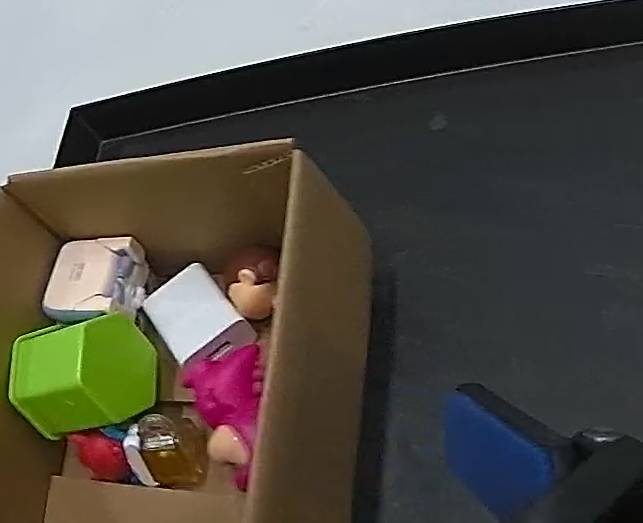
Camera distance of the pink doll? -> Looks like 29.9 cm.
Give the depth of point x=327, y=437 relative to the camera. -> Somewhere near 26.2 cm.
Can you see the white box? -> yes
